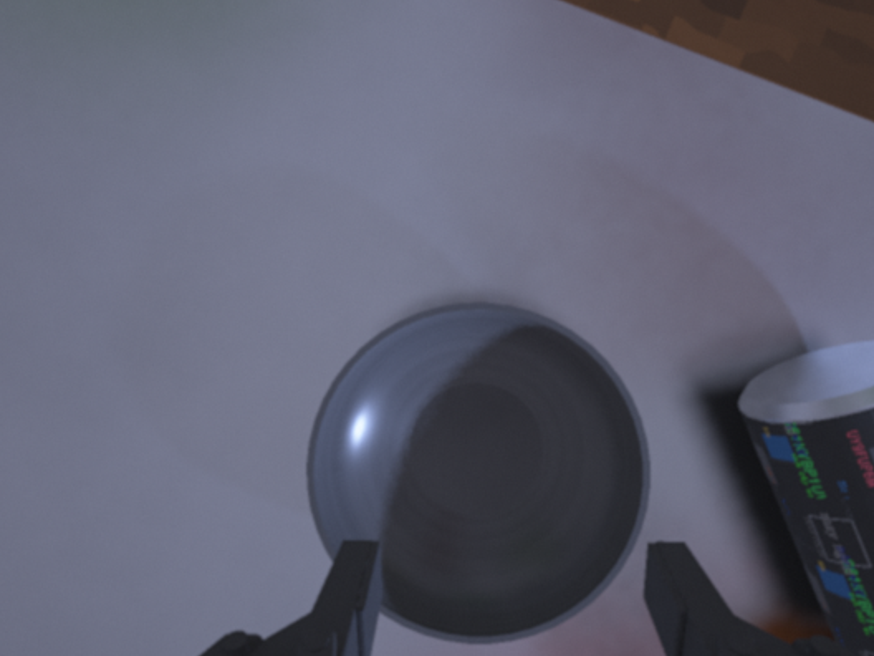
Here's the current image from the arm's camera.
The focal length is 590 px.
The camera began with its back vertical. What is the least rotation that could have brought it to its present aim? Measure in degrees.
85 deg.
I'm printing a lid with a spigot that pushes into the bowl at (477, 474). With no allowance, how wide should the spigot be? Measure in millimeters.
123 millimeters.
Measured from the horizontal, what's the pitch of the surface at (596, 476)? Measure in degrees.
38 deg.
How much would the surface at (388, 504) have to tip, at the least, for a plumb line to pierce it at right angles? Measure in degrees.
30 deg.
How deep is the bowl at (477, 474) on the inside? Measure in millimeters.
35 millimeters.
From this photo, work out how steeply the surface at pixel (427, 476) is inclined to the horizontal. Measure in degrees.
0 deg.
